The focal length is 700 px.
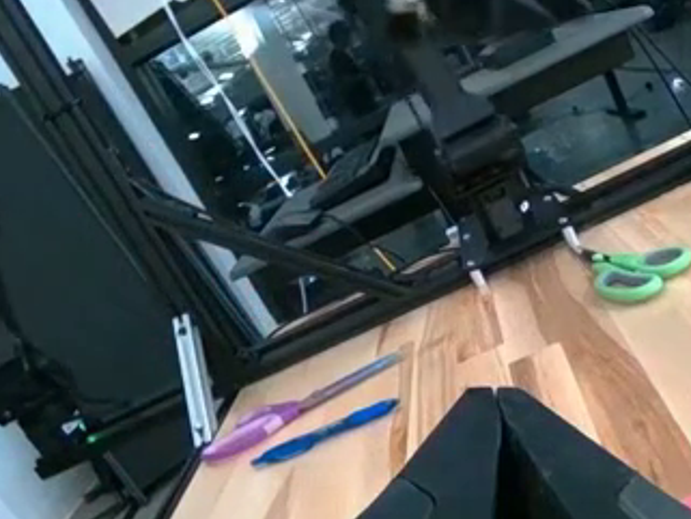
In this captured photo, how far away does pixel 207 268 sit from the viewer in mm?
812

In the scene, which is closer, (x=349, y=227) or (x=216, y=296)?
(x=216, y=296)

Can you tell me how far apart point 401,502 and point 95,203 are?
0.767 meters

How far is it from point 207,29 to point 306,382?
338.6 cm

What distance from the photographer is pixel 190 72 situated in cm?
385.0

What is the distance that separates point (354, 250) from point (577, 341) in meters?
0.673

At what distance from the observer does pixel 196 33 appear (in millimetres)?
3803

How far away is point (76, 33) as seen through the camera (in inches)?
143.26

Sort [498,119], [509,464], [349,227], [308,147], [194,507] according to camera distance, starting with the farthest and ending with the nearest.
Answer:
[308,147]
[349,227]
[498,119]
[194,507]
[509,464]

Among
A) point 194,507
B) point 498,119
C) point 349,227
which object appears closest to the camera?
point 194,507

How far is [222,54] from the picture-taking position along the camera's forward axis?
3.803 meters

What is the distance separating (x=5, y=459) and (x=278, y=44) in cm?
232.0

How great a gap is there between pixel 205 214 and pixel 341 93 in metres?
3.086

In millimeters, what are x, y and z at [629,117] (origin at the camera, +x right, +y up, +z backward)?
(1373, 689, -3254)

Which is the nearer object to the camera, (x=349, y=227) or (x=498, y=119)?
(x=498, y=119)

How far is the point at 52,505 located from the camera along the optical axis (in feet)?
9.743

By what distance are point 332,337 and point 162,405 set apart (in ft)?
0.765

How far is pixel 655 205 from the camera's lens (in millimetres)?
683

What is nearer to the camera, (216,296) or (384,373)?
(384,373)

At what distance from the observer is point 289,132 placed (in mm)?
3848

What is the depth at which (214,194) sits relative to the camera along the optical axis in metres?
3.963

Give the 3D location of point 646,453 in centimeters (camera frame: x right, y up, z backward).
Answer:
(16.5, -10.6, -36.0)

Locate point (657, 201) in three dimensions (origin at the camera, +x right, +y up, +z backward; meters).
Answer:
(0.324, 0.061, -0.692)
